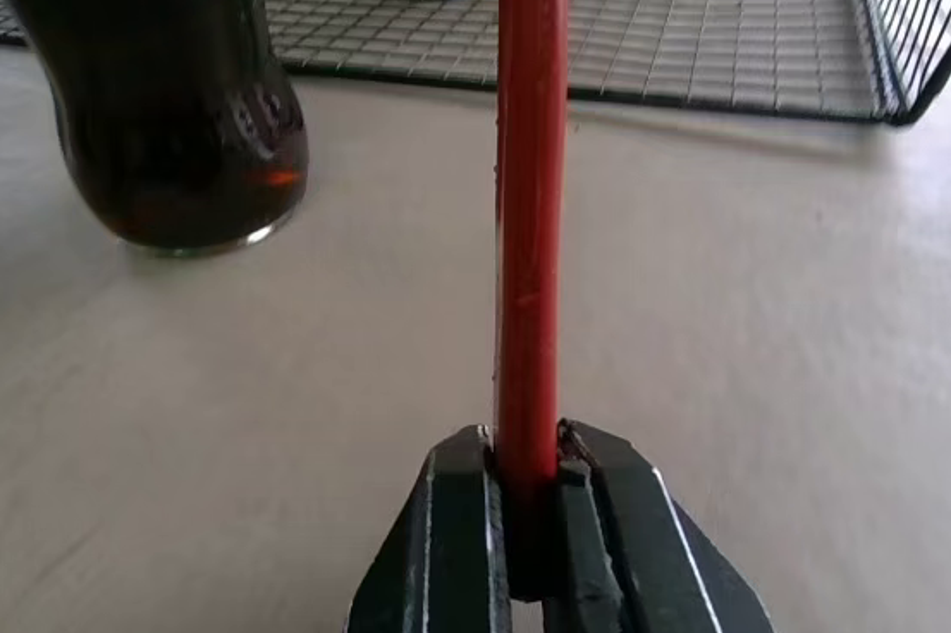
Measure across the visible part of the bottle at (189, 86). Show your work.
Physical size ≈ 5.7 cm
Endpoints: (58, 125), (276, 61)
Size in pixels = √((276 - 58)² + (125 - 61)²) = 227 px
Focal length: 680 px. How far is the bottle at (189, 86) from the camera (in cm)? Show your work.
Distance = focal length · physical size / size in pixels = 680 · 5.7 / 227 = 17.1 cm
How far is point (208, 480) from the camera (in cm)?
12.4
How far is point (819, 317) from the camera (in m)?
0.148
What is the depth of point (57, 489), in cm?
12.5
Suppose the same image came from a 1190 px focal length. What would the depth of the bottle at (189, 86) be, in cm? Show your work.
Distance = focal length · physical size / size in pixels = 1190 · 5.7 / 227 = 29.9 cm
